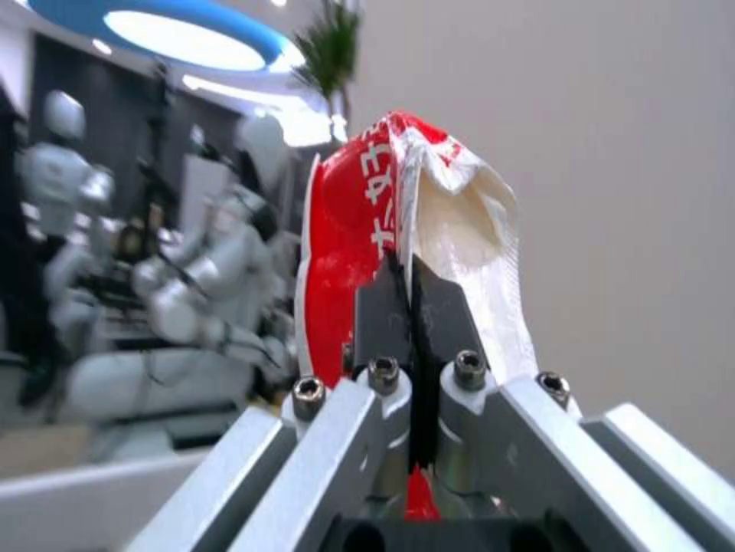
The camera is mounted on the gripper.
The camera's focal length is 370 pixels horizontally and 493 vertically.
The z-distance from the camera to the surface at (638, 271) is 97.6 centimeters.
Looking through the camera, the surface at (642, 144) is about 98.0 centimeters away.
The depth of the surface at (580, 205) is 109.5 centimeters.
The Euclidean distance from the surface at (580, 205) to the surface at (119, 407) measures 140.2 centimeters.
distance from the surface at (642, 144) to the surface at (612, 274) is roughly 26.6 centimeters
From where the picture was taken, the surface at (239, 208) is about 114.0 centimeters away.
